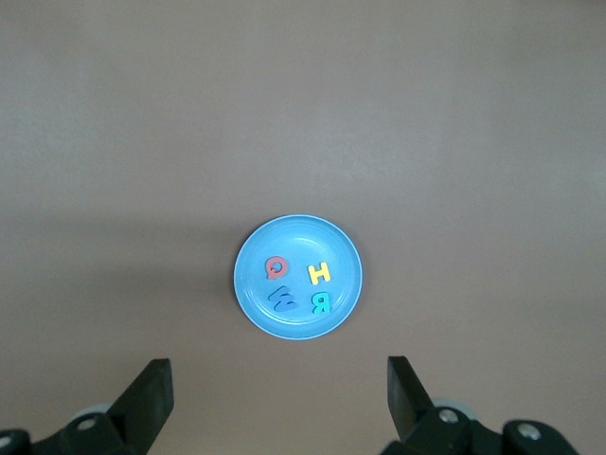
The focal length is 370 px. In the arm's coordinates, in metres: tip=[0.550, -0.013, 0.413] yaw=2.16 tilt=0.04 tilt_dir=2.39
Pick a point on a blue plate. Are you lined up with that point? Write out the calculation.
Blue plate: pixel (297, 274)
Going straight down, the gripper lands at: (284, 239)
Offset right in the image ~ 0.020 m
Offset up in the image ~ -0.055 m
Image right, in the arm's axes = (cos(yaw), sin(yaw)) = (cos(2.16), sin(2.16)) = (-0.556, 0.831)
Image up, in the arm's axes = (-sin(yaw), cos(yaw)) = (-0.831, -0.556)
Move = offset right * image right + offset up * image up = 0.020 * (-0.556, 0.831) + (-0.055) * (-0.831, -0.556) = (0.035, 0.047) m
New position = tip + move = (0.550, -0.013) + (0.035, 0.047) = (0.585, 0.034) m
Distance to move = sqrt(0.035**2 + 0.047**2) = 0.059 m
Lined up (within 0.02 m)? 0.059 >= 0.02, so no
